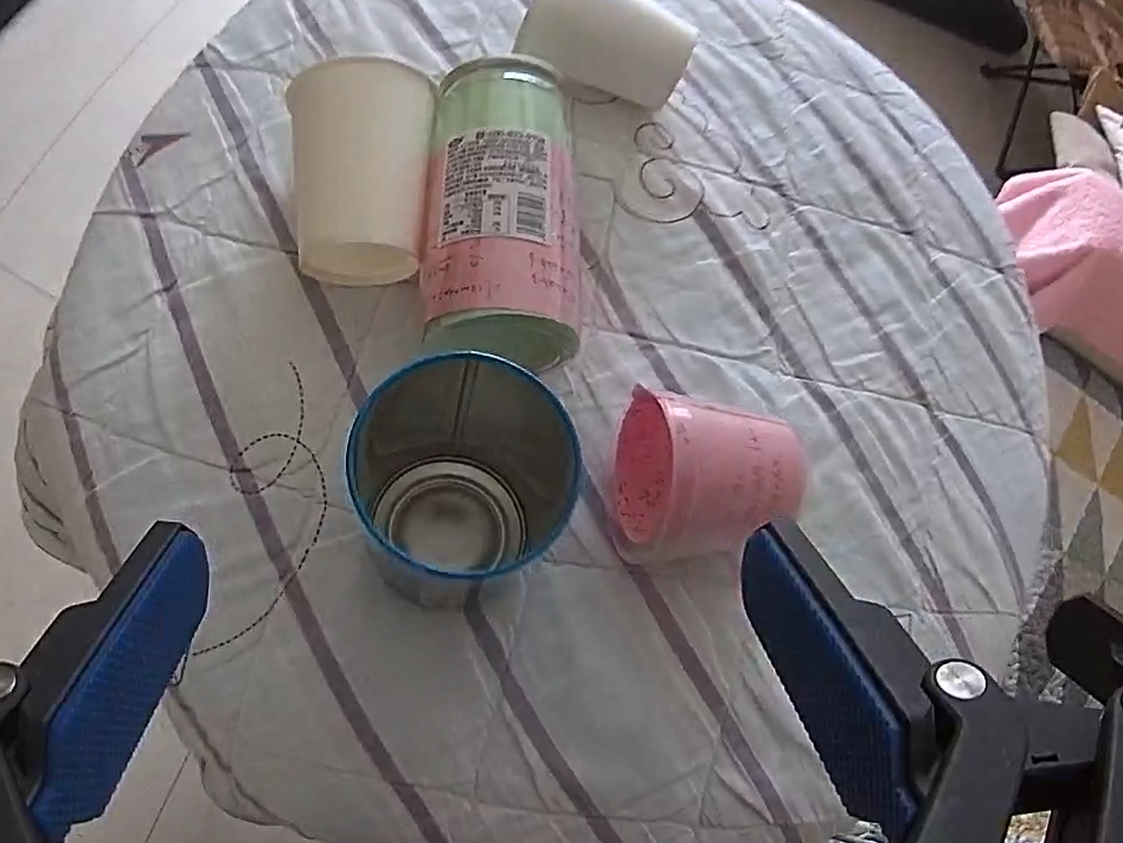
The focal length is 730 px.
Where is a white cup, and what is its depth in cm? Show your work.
Position in the image: (357, 112)
Endpoints: (360, 56), (360, 285)
Size in the image = 285 - 56 = 229 px
Real size ≈ 10.2 cm
Distance = focal length · real size / size in the image = 730 · 10.2 / 229 = 32.5 cm
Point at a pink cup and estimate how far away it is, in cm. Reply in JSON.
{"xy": [699, 476], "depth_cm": 25.0}
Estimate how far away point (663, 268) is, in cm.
35.7
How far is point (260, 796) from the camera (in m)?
0.251
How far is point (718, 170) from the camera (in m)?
0.385
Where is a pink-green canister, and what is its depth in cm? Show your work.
Position in the image: (501, 197)
Endpoints: (427, 213), (575, 213)
Size in the image = 575 - 427 = 148 px
Real size ≈ 6.1 cm
Distance = focal length · real size / size in the image = 730 · 6.1 / 148 = 30.1 cm
